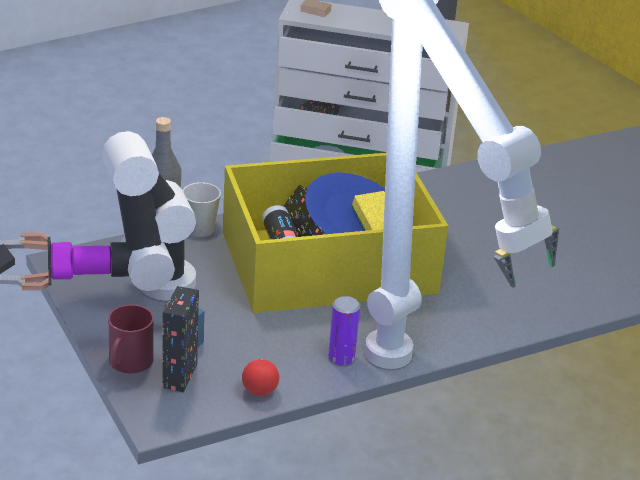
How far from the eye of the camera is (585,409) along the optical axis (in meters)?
4.047

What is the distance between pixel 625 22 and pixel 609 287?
285.4 centimetres

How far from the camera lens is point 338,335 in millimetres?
2760

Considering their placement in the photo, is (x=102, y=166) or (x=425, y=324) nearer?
(x=425, y=324)

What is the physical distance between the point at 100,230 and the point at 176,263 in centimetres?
176.1

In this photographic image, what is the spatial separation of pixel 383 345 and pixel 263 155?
2.368 m

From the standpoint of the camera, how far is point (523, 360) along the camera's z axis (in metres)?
4.213

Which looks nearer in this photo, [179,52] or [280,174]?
[280,174]

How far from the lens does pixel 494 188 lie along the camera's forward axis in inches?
133.41

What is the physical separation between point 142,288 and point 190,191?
36.5cm

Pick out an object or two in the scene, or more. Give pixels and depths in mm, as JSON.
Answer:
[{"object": "mug", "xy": [131, 338], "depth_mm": 2695}, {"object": "can", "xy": [344, 330], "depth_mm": 2750}]

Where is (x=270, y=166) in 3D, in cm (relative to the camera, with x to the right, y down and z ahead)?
(-10.6, -15.7, 308.5)

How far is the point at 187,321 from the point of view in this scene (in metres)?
2.631

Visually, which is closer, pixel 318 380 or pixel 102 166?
pixel 318 380

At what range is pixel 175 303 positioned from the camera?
2.636m

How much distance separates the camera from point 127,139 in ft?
9.122

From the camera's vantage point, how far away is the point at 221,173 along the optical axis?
496.8 centimetres

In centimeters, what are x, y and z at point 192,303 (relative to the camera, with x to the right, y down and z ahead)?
(-23.4, 11.6, 264.5)
